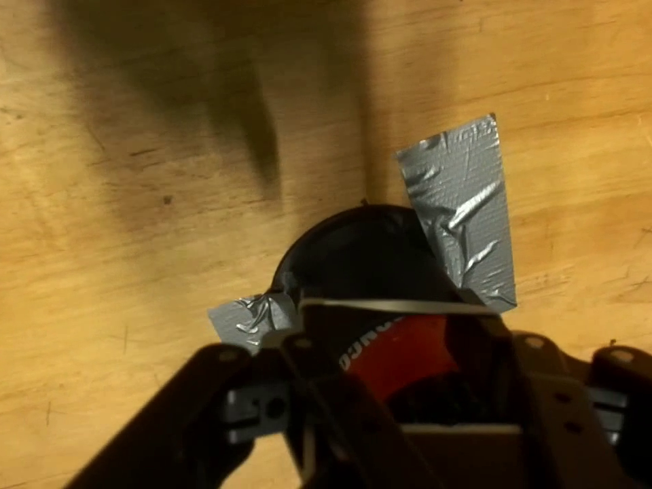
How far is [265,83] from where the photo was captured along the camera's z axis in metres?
0.205

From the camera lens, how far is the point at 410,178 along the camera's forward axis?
0.798 ft

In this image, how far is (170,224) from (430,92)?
0.132 m

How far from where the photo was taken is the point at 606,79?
23.9 centimetres

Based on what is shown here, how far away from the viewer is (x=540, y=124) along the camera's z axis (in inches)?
9.60

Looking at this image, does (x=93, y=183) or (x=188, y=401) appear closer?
(x=188, y=401)

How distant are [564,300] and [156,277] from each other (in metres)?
0.238

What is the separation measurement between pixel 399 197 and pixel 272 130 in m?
0.072

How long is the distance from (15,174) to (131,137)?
51 millimetres

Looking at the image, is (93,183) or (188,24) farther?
(93,183)

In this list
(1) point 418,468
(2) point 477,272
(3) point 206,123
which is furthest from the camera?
(2) point 477,272

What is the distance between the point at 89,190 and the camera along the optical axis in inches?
8.32

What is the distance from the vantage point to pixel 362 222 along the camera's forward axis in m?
0.242

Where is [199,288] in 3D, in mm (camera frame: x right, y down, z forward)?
(-64, 23, 249)

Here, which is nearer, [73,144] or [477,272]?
[73,144]

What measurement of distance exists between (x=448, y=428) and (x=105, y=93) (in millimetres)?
175

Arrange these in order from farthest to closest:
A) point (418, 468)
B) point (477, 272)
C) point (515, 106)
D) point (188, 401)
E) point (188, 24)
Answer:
point (477, 272), point (515, 106), point (188, 24), point (188, 401), point (418, 468)

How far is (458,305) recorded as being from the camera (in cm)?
16.1

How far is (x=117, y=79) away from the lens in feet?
0.629

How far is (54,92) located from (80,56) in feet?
0.058

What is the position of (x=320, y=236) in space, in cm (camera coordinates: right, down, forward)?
(-0.3, -0.4, 24.2)

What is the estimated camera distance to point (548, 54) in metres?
0.227

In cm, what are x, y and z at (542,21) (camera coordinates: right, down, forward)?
(9.2, -9.5, 21.8)
